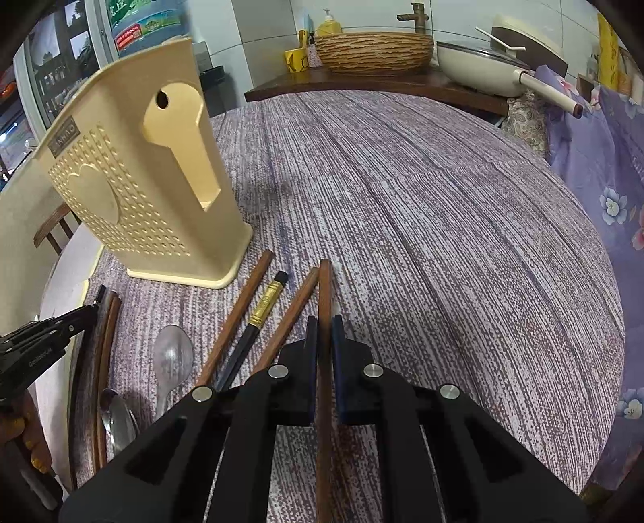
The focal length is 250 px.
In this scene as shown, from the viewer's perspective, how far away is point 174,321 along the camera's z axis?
0.494 ft

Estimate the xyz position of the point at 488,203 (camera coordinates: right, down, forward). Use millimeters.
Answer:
(150, -51, 184)

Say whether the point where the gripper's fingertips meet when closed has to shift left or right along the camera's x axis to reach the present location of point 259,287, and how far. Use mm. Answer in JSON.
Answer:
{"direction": "left", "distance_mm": 43}

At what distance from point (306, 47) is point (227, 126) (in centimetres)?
68.7

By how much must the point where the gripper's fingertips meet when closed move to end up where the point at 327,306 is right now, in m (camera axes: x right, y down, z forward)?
(0.001, -0.011, 0.007)

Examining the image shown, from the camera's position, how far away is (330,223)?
0.19 metres

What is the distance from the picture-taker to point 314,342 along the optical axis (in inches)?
3.76

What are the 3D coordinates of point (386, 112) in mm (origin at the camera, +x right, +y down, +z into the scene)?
(102, -234, 334)

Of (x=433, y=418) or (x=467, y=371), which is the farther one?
(x=467, y=371)

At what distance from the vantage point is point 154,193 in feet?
0.32

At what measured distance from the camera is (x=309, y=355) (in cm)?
8.7

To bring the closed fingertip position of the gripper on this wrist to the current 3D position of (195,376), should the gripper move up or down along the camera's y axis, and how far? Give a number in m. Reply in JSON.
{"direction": "down", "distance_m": 0.035}

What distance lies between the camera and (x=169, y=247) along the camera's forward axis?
137 millimetres

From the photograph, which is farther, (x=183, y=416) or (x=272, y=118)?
(x=272, y=118)

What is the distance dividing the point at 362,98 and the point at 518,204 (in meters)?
0.36

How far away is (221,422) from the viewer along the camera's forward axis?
63 millimetres

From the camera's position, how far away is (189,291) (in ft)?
0.55

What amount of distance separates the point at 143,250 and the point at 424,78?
75.6cm

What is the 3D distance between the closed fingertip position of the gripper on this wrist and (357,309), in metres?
0.03

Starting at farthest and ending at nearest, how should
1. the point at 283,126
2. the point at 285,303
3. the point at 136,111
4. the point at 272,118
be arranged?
1. the point at 272,118
2. the point at 283,126
3. the point at 285,303
4. the point at 136,111

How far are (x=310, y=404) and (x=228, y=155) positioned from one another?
1.065 ft

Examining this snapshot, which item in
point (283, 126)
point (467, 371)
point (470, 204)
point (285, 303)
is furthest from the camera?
point (283, 126)

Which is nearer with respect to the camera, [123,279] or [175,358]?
[175,358]

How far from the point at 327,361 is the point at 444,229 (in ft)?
0.42

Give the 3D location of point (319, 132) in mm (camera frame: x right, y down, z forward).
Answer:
(-4, -170, 301)

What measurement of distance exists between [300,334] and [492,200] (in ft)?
0.66

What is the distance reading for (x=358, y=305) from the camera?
0.14m
